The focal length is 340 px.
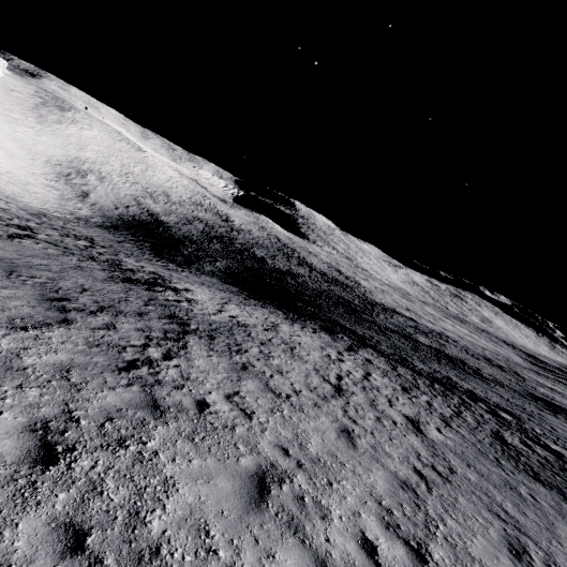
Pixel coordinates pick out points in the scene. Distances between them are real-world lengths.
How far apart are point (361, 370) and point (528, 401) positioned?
21.3m

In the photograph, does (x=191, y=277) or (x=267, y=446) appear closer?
(x=267, y=446)

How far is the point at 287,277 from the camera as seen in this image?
6772cm

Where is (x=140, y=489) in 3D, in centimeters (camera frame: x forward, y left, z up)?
(447, 186, -271)

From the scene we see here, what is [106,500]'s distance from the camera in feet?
13.5

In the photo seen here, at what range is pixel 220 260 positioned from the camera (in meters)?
62.9

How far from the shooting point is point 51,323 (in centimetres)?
847

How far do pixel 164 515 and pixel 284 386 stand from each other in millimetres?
6906

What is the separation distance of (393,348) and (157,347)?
2731 cm

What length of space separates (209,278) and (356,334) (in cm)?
2248

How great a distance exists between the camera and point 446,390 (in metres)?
21.8

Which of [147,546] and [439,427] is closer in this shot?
[147,546]

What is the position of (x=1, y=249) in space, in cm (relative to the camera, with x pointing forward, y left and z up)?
(1359, 1072, 125)

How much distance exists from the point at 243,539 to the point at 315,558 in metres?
1.06

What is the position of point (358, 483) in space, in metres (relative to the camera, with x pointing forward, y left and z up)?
(6.88, -1.56, -4.17)

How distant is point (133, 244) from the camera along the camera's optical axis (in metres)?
52.3

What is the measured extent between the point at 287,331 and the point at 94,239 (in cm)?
3168

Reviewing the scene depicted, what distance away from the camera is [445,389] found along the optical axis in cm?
2205

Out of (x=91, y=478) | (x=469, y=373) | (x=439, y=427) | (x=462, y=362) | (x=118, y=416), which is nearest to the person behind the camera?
(x=91, y=478)

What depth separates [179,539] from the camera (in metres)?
3.96

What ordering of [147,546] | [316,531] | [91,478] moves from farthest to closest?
[316,531]
[91,478]
[147,546]

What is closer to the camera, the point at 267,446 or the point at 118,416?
the point at 118,416

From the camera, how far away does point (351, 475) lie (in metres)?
7.09
